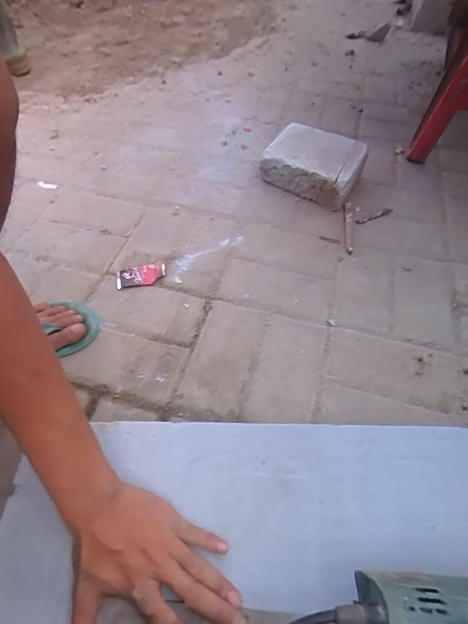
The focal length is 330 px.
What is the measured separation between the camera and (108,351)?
532mm

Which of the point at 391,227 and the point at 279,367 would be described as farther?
the point at 391,227

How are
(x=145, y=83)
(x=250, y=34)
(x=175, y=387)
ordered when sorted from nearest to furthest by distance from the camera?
(x=175, y=387), (x=145, y=83), (x=250, y=34)

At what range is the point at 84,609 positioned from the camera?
290 mm

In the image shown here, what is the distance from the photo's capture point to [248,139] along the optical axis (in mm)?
856

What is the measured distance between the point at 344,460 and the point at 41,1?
1.875 metres

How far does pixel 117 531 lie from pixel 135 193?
651 mm

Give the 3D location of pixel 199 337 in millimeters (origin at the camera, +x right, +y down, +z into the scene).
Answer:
(-56, 42, 549)

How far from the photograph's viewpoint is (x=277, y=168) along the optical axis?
712 millimetres

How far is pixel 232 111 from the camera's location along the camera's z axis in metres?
0.944

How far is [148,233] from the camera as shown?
2.234 ft

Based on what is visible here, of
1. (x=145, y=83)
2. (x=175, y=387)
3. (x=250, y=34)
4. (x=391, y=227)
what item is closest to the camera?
(x=175, y=387)

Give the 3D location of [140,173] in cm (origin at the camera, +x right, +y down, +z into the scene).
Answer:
(-21.6, -32.0, 76.7)

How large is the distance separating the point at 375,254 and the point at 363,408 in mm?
311

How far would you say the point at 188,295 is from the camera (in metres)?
0.595

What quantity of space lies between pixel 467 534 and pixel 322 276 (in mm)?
412

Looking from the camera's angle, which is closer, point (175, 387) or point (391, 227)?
point (175, 387)

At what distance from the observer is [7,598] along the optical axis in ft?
0.998

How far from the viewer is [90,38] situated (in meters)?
1.242

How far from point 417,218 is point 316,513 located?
0.613 m

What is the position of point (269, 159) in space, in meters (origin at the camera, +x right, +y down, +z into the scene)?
(0.077, -0.326, 0.709)

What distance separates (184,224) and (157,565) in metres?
0.574

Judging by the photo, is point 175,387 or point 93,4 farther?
point 93,4
